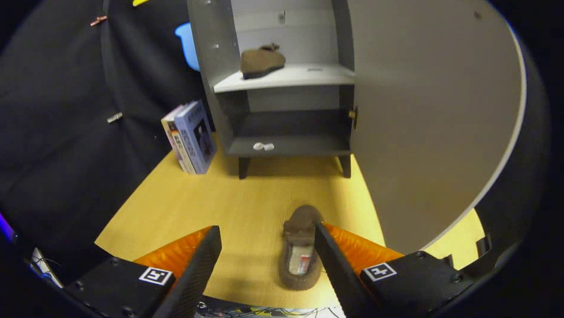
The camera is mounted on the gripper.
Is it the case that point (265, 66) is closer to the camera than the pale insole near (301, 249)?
No.
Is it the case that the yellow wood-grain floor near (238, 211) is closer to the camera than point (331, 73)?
No.
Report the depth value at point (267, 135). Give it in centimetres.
It's about 59.9 centimetres away.
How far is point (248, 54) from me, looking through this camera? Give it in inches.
Close to 16.1 inches.
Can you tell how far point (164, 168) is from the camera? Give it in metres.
Maybe 0.737 metres.
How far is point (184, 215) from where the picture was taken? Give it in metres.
0.513 metres.
